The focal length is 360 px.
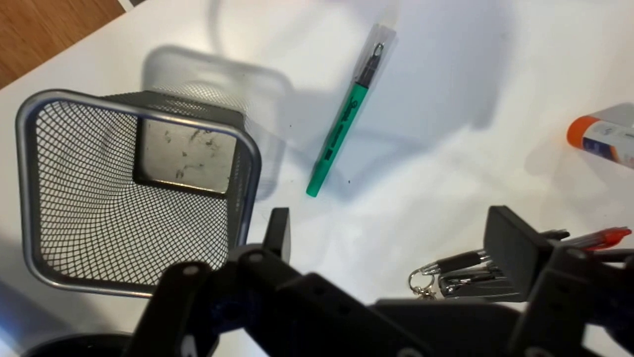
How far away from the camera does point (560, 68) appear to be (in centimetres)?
28.2

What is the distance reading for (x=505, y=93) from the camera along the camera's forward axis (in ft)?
0.930

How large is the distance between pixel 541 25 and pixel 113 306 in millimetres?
407

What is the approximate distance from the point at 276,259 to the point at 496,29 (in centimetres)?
24.7

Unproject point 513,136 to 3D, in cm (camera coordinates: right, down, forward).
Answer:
(15.9, -3.7, 29.7)

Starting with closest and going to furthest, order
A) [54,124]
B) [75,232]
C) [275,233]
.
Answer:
[275,233] → [54,124] → [75,232]

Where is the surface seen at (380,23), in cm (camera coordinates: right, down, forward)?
(4.3, -11.0, 25.4)

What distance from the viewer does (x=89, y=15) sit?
2.832ft

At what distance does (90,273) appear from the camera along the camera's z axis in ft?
0.598

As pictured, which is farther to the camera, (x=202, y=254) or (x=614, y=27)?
(x=614, y=27)

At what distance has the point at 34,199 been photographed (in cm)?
15.8

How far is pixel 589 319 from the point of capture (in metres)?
0.084

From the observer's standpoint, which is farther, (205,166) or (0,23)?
(0,23)

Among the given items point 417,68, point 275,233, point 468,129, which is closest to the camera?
point 275,233

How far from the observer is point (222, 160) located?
27.2 centimetres

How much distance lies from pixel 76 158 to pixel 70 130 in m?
0.018

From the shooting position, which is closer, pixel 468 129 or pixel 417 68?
pixel 417 68

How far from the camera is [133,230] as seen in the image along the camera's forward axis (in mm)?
216

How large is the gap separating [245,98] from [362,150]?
0.318 feet

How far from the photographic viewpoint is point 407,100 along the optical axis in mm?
276

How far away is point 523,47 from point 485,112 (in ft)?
0.174

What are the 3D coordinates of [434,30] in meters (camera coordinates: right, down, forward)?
(0.082, -0.108, 0.260)
